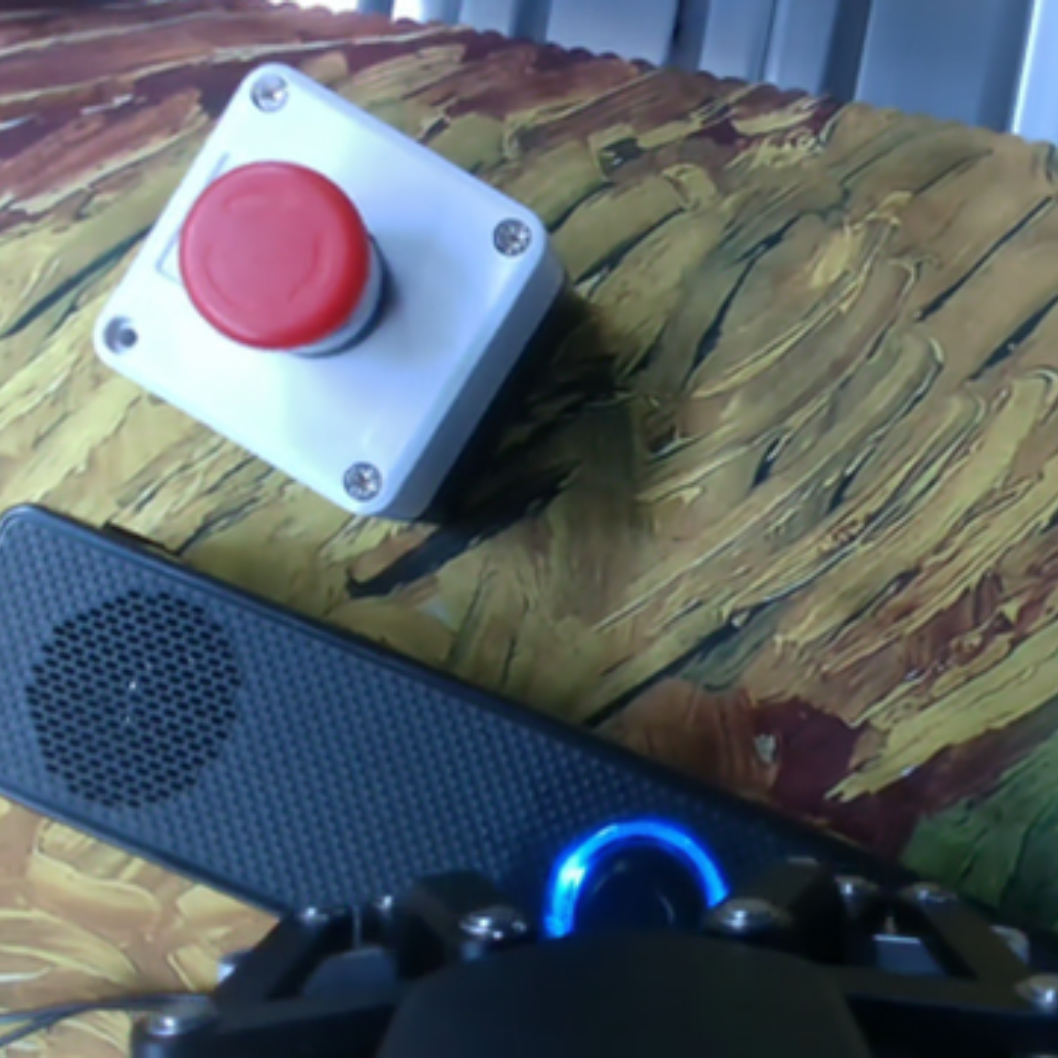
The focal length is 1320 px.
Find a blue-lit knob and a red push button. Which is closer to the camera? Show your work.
Blue-lit knob: pixel (639, 880), depth ≈ 26.4 cm
Red push button: pixel (277, 265), depth ≈ 23.7 cm
Compare the depths: 23.7 < 26.4
Answer: red push button
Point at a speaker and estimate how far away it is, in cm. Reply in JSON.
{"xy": [160, 709], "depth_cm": 28.0}
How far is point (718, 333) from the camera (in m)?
0.328
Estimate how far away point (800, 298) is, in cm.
32.8
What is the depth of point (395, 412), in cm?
26.5
